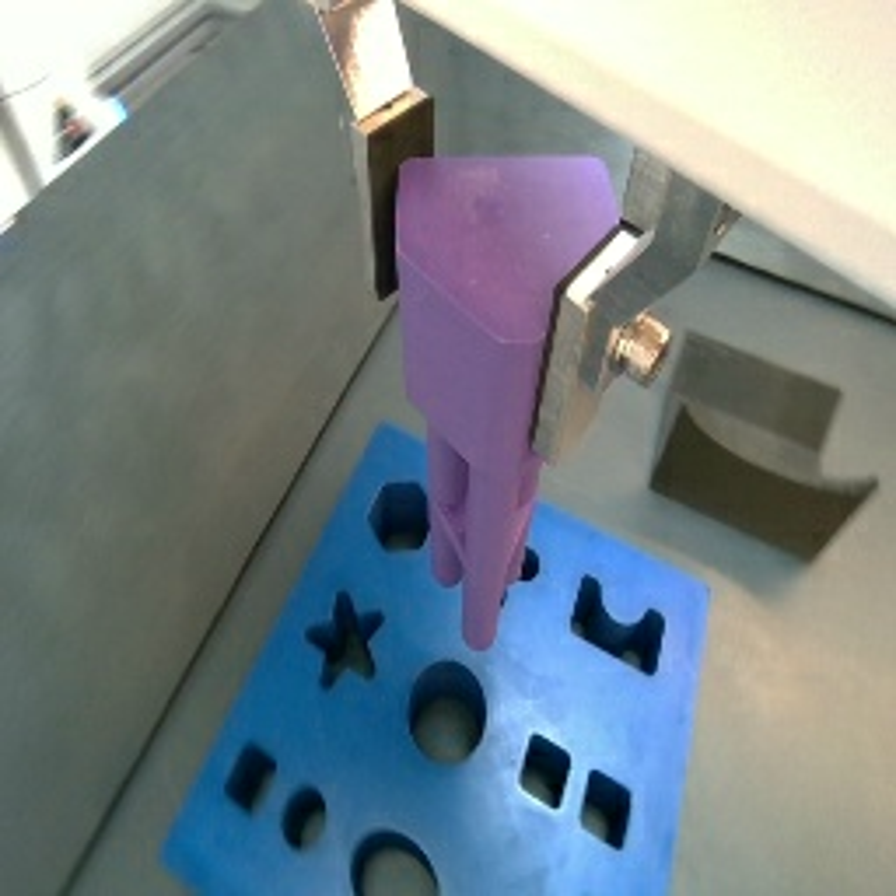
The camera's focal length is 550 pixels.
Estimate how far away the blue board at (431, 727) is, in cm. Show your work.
Actual size ~ 22.6 cm
Edge pixels: (266, 643), (669, 847)
Size in the image = sqrt((669 - 266)**2 + (847 - 643)**2) = 452 px
Distance from the camera = focal length * actual size / size in the image = 550 * 22.6 / 452 = 27.5 cm
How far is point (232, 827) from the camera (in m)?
0.271
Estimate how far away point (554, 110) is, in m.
0.640
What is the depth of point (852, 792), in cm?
32.3
